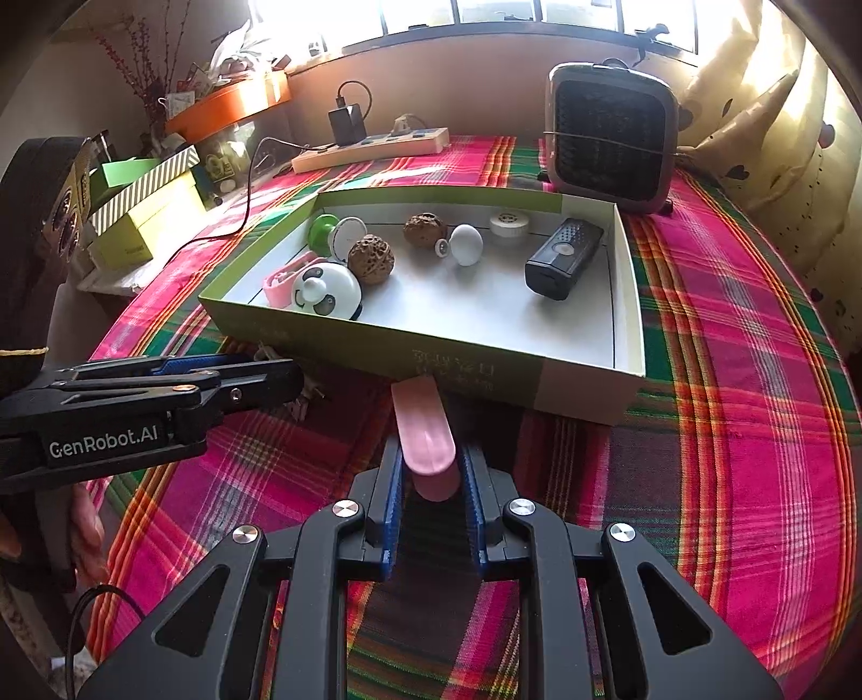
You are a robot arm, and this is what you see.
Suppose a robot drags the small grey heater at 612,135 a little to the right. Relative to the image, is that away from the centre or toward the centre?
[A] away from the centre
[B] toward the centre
[A] away from the centre
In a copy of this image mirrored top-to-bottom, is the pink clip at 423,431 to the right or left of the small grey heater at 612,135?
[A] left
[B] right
[A] left
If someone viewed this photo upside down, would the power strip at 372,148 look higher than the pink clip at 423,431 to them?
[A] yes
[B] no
[B] no
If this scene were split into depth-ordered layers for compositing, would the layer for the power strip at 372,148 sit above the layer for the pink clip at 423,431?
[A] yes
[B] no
[B] no
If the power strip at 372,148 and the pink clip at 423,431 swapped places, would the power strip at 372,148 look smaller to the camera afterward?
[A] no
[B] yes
[A] no
